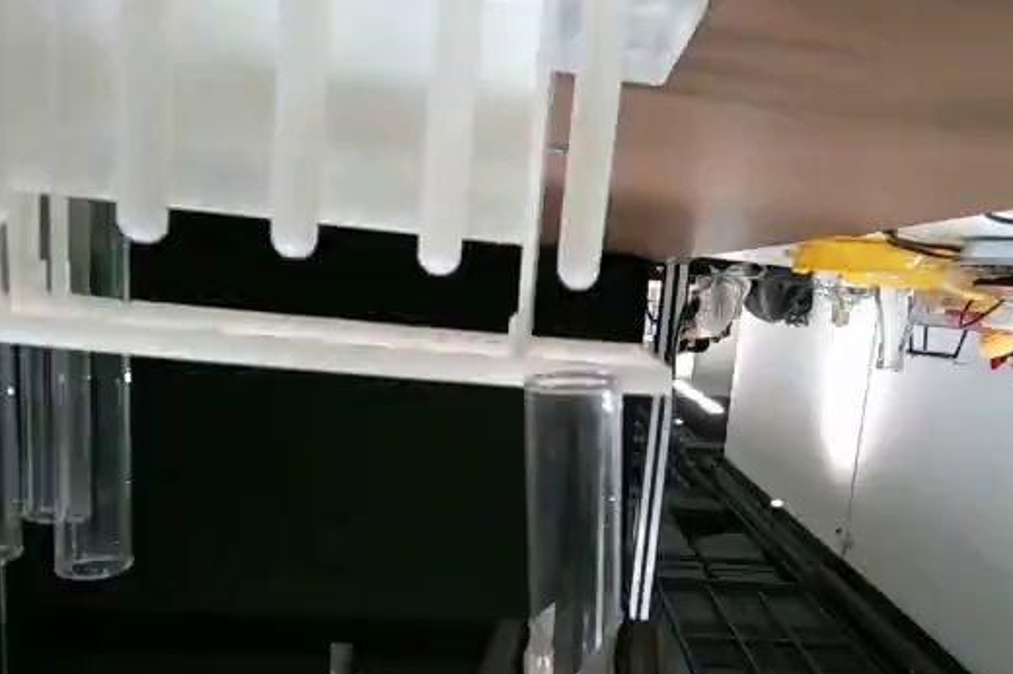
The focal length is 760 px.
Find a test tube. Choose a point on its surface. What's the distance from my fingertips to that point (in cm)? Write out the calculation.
Where the fingertips would meet: pixel (581, 661), depth ≈ 15.6 cm
Test tube: pixel (571, 406), depth ≈ 13.4 cm
Forward = object depth - fingertip depth = 13.4 - 15.6 = -2.2 cm
Right of the fingertips ≈ 0.0 cm
Down from the fingertips ≈ -5.2 cm
Total distance = √(forward² + right² + down²) = √((-2.2)² + 0.0² + (-5.2)²) = 5.6 cm
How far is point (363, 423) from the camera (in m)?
1.373
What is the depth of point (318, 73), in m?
0.142
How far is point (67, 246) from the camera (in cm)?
18.3
